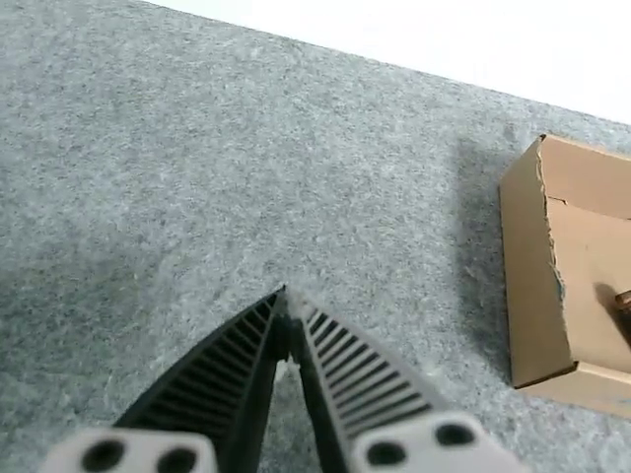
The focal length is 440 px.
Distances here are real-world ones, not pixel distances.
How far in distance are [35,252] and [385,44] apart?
288 mm

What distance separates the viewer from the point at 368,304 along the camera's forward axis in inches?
9.90

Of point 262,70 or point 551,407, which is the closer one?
point 551,407

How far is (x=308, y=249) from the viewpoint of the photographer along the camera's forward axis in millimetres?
263

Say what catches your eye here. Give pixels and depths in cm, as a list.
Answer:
- box (536, 286): 24.1 cm

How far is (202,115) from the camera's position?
30.1 centimetres

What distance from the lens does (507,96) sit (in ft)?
1.243

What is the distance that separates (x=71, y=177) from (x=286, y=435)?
0.611ft

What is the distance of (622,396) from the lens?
218mm

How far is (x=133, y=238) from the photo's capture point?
0.805ft

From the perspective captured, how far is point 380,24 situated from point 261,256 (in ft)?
0.699

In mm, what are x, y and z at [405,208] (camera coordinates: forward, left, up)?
(294, -60, 18)

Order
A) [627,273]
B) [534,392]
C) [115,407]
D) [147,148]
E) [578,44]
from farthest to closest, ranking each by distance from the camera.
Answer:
[578,44] > [627,273] > [147,148] > [534,392] > [115,407]

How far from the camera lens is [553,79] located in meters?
0.366

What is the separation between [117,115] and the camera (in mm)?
287

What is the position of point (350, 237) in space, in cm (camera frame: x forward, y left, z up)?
(27.3, -2.1, -0.1)

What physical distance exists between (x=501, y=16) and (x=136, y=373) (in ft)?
1.109

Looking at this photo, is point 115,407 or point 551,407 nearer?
point 115,407
